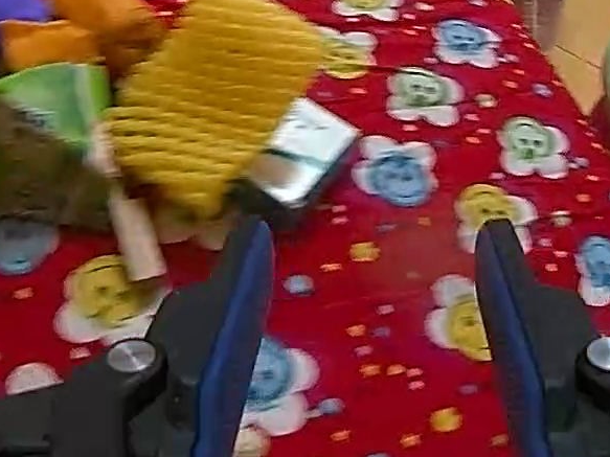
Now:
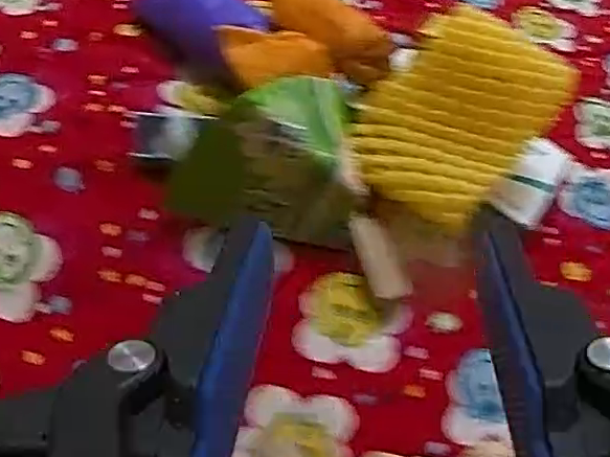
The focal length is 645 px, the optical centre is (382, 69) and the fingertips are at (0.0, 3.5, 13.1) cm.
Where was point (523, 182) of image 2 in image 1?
[287, 158]
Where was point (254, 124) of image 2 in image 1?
[2, 112]
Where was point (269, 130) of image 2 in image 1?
[15, 117]
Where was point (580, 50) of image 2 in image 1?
[404, 19]
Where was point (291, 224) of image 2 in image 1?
[56, 207]
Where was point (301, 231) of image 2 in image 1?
[66, 214]
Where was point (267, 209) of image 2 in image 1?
[30, 194]
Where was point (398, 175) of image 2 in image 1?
[149, 155]
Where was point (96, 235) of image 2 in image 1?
out of view
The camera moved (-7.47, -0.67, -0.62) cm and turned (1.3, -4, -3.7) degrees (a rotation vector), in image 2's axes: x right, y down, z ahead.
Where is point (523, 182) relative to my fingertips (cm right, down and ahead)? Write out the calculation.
In image 1: (287, 158)
Lens distortion: small
Corrected for the turn = (287, 158) rotated by (-1.3, 4, 3.7) degrees = (326, 167)
Disparity in x = 326 − 523 = -197 px
Pixels from centre = 326 − 382 = -56 px
Depth = (focal length × move right − pixels from centre × move ahead) ÷ disparity = (645 × (-7.47) − (-56) × (-0.62)) ÷ (-197) = (-4818.15 − 34.72) ÷ (-197) = -4852.87 ÷ (-197) = 24.6 cm
Right of the camera ≈ 5.5 cm
Down from the camera ≈ 4.4 cm
Offset = (right, down, depth) − fingertips = (5.5, 4.4, 24.6) − (0.0, 3.5, 13.1) = (5.5, 0.9, 11.5) cm
If I closed now, would that point be between the fingertips? no
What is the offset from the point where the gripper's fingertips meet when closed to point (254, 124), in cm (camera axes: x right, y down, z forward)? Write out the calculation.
In image 1: (2, 112)
Lens distortion: too large to triangulate
Depth by eye ≈ 20.5 cm
Right of the camera = (x − centre x) × depth ÷ focal length = (254 − 382) × 20.5 ÷ 645 = -4.1 cm
Down from the camera = (y − centre y) × depth ÷ focal length = (124 − 69) × 20.5 ÷ 645 = 1.7 cm
Offset = (right, down, depth) − fingertips = (-4.1, 1.7, 20.5) − (0.0, 3.5, 13.1) = (-4.1, -1.8, 7.4) cm
If I closed now, would that point be between the fingertips? no
